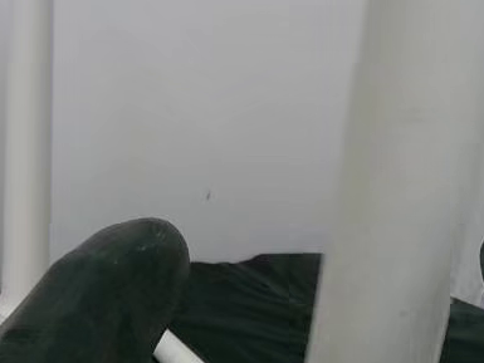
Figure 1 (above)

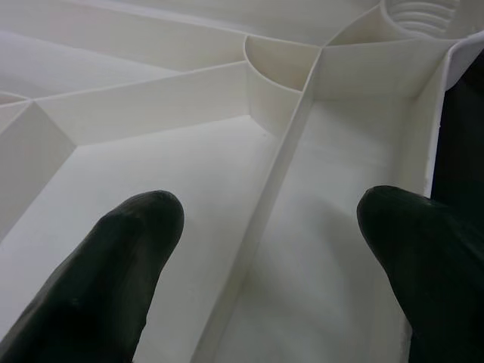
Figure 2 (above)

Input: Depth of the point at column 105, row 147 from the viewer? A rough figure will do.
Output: 188 mm.
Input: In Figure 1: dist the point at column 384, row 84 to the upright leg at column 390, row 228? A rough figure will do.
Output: 23 mm.
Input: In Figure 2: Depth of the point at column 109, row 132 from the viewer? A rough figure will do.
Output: 184 mm.
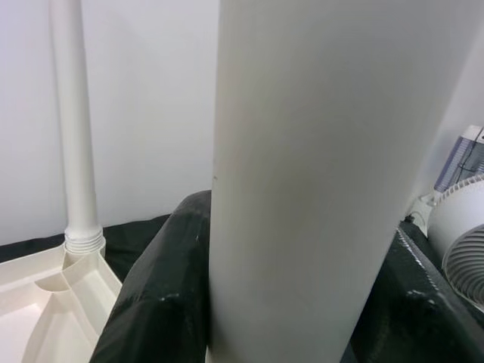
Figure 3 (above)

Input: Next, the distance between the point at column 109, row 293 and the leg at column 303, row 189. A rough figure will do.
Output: 421 mm.
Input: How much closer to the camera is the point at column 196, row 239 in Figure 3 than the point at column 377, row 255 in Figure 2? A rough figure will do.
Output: 28 mm.
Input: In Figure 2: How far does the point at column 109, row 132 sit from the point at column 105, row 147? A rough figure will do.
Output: 10 mm.
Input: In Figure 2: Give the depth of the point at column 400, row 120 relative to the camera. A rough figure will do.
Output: 157 mm.
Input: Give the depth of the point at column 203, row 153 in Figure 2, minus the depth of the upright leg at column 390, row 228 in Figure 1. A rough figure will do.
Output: 98 mm.
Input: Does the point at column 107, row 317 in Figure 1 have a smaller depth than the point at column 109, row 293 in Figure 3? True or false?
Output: True.
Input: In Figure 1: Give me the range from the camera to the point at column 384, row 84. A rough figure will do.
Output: 78 mm.
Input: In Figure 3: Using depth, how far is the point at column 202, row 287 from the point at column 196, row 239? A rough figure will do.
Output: 10 mm.
